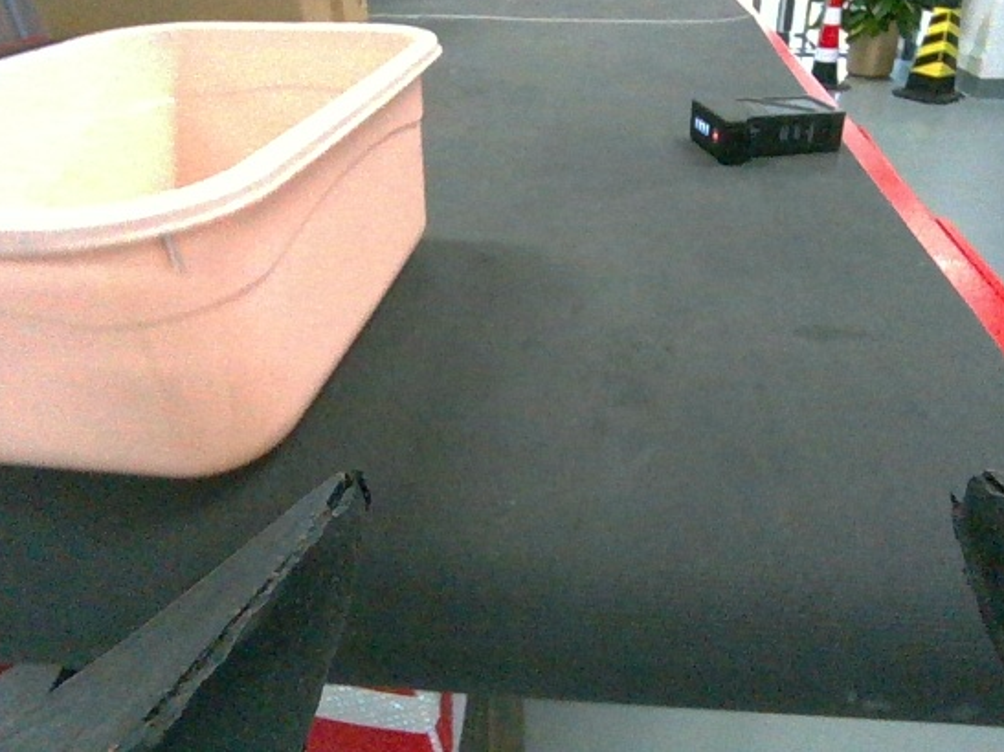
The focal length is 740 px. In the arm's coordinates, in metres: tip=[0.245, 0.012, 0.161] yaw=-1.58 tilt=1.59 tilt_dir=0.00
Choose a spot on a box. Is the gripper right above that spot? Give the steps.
Box: at (177, 307)
Spot straight below the gripper: below the picture
Error right in the picture ≈ -0.160 m
Error up in the picture ≈ 0.154 m
Picture right, in the arm's axes = (cos(yaw), sin(yaw)) = (cos(-1.58), sin(-1.58)) = (-0.009, -1.000)
Picture up, in the arm's axes = (-sin(yaw), cos(yaw)) = (1.000, -0.009)
Move = error right × picture right + error up × picture up = -0.160 × (-0.009, -1.000) + 0.154 × (1.000, -0.009) = (0.155, 0.159) m
New position = tip + move = (0.245, 0.012) + (0.155, 0.159) = (0.400, 0.171) m
Length of the move = √(0.155² + 0.159²) = 0.222 m
Lined up (within 0.02 m)? 0.222 ≥ 0.02, so no
